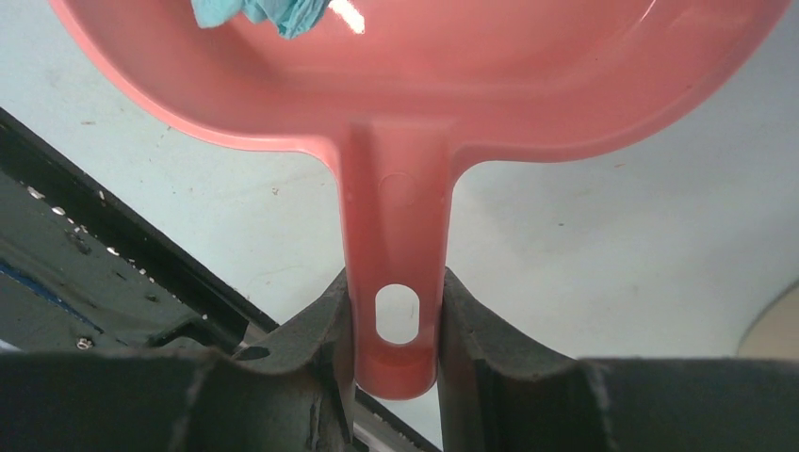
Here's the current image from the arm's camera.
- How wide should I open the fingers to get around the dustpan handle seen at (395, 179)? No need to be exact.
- about 25 mm
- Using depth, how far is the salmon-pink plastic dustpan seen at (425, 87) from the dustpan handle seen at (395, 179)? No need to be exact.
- about 30 mm
